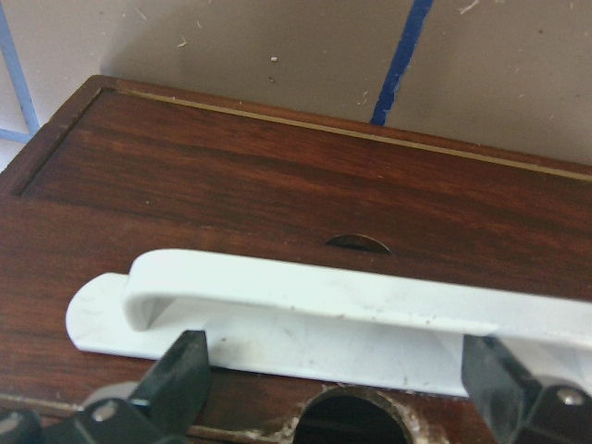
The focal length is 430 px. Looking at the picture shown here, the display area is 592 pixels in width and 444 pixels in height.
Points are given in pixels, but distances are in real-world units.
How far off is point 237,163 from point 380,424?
146mm

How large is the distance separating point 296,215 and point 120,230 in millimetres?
81

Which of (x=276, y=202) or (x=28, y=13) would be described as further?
(x=28, y=13)

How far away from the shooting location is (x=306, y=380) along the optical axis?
153mm

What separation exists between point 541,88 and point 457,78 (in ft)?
0.16

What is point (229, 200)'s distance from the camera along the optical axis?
0.704 ft

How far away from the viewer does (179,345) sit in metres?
0.13

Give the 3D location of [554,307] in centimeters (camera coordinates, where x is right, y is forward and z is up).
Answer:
(8.1, 13.9, -2.8)

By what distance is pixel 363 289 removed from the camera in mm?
135

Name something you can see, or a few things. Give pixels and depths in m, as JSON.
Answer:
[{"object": "handle", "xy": [325, 305], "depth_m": 0.130}]

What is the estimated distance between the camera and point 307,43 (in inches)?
9.59

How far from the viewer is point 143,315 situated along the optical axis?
146mm

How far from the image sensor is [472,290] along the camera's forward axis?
0.14 m

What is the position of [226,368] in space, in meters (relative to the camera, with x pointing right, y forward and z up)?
(-0.027, 0.153, -0.052)

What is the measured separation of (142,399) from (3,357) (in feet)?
0.26

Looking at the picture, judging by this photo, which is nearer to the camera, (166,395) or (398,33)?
(166,395)

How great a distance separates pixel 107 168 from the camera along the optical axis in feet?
0.72

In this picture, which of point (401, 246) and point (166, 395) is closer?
point (166, 395)
